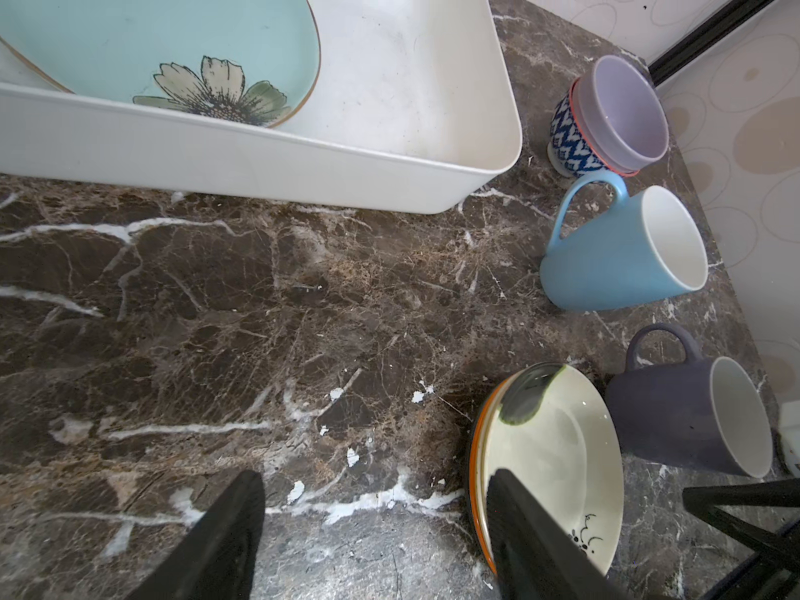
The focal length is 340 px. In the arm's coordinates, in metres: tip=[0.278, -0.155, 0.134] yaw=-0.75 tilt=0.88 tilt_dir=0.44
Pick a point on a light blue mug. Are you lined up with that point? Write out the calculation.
Light blue mug: at (633, 257)
Where the gripper would land if it went straight down: (285, 457)
Gap right in the image ~ 0.233 m
Gap up in the image ~ 0.127 m
Image right, in the arm's axes = (cos(yaw), sin(yaw)) = (cos(-0.75), sin(-0.75)) = (0.732, -0.682)
Image up, in the arm's axes = (-sin(yaw), cos(yaw)) = (0.682, 0.732)
Move = gap right * image right + gap up * image up = 0.233 * (0.732, -0.682) + 0.127 * (0.682, 0.732) = (0.257, -0.066) m
Goal = tip + move = (0.278, -0.155) + (0.257, -0.066) = (0.535, -0.221) m
Length of the move = sqrt(0.257**2 + (-0.066)**2) = 0.265 m
Lined up (within 0.02 m)? 0.265 >= 0.02, so no
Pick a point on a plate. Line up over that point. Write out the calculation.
Plate: at (223, 59)
Where the gripper would land if it went straight down: (285, 457)
Gap right in the image ~ -0.067 m
Gap up in the image ~ 0.252 m
Image right, in the arm's axes = (cos(yaw), sin(yaw)) = (cos(-0.75), sin(-0.75)) = (0.732, -0.682)
Image up, in the arm's axes = (-sin(yaw), cos(yaw)) = (0.682, 0.732)
Move = gap right * image right + gap up * image up = -0.067 * (0.732, -0.682) + 0.252 * (0.682, 0.732) = (0.123, 0.230) m
Goal = tip + move = (0.278, -0.155) + (0.123, 0.230) = (0.401, 0.075) m
Length of the move = sqrt(0.123**2 + 0.230**2) = 0.261 m
Lined up already (within 0.02 m)? 0.261 >= 0.02, so no
